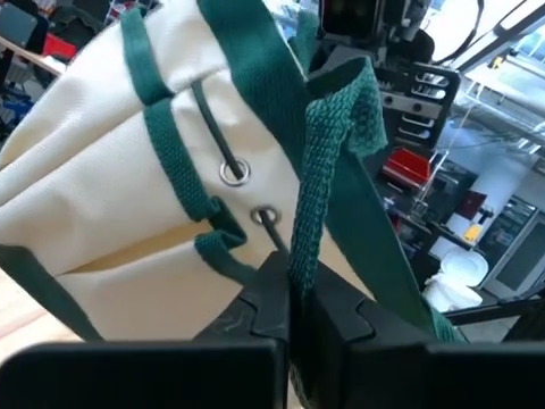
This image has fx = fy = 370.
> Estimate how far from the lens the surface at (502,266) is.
4.13 meters
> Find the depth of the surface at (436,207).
4.11 meters
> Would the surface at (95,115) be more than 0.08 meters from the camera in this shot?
yes
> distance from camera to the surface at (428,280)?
3.68 meters
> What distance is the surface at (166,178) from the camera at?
0.13 meters
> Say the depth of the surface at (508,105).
3.87 meters
